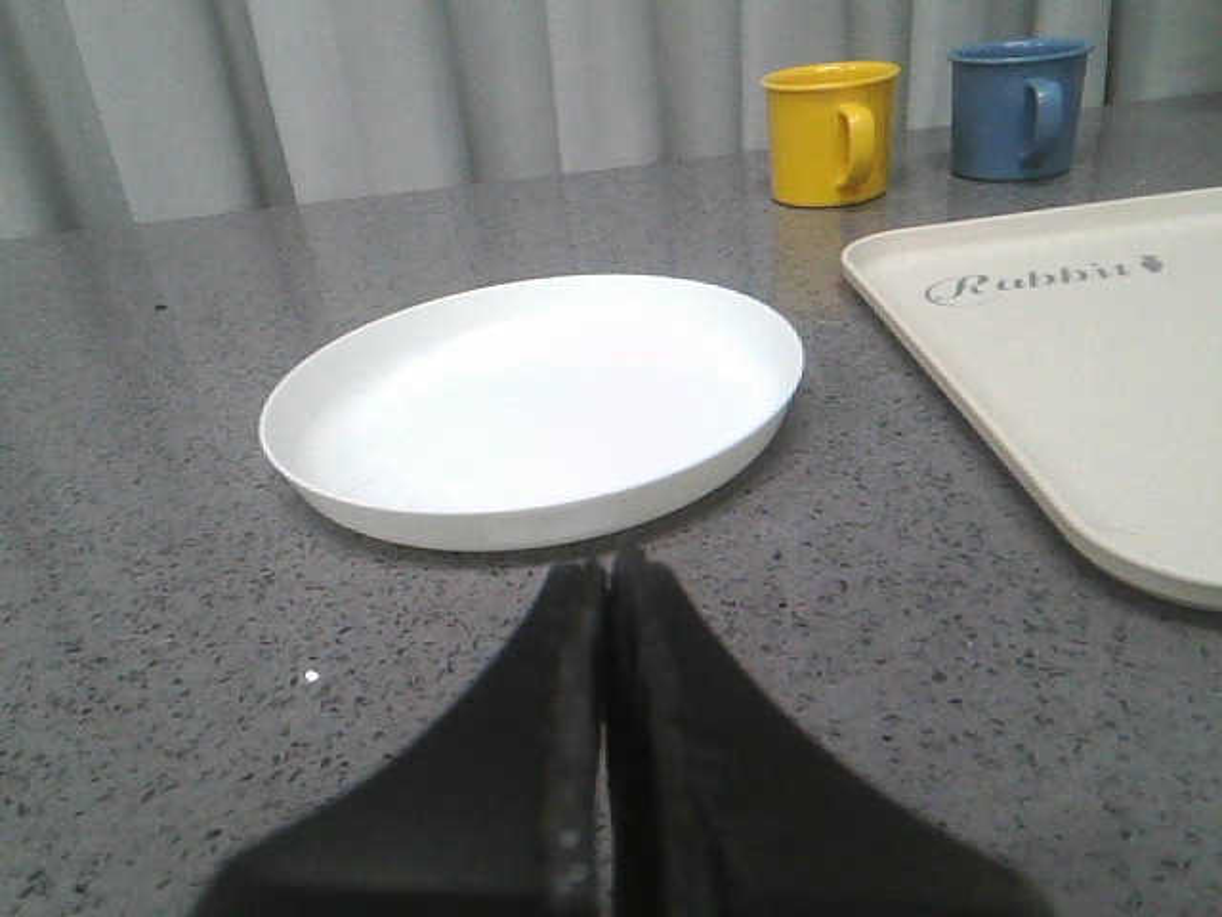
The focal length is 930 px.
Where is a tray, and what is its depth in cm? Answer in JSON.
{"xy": [1066, 323], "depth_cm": 34.7}
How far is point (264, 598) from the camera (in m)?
0.255
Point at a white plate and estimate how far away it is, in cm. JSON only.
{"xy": [558, 409], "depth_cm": 33.8}
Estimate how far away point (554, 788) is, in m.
0.069
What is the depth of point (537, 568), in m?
0.254
